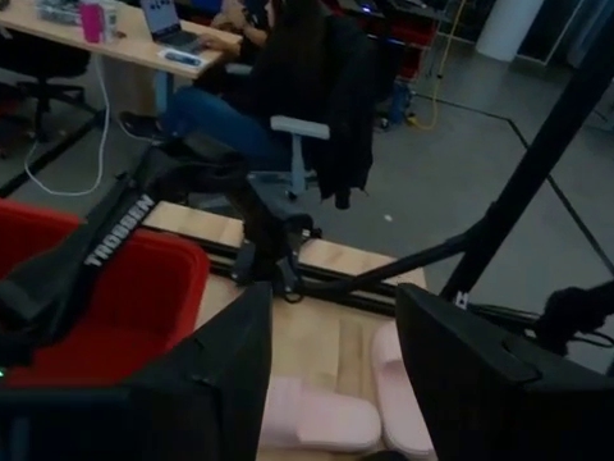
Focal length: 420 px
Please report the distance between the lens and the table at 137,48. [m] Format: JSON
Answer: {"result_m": 1.90}
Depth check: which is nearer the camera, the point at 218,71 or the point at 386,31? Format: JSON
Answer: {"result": "point at 218,71"}
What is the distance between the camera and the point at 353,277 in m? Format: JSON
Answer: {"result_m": 0.83}
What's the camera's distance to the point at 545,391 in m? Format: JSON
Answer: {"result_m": 0.05}
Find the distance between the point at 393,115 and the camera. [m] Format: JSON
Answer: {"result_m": 4.19}
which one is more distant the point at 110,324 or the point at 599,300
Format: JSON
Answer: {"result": "point at 599,300"}
